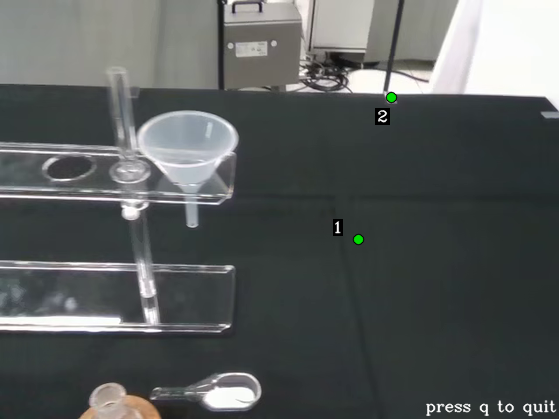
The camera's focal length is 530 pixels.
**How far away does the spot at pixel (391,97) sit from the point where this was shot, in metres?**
1.059 m

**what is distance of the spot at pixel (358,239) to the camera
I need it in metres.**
0.728 m

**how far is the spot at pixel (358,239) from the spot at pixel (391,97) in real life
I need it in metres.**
0.438 m

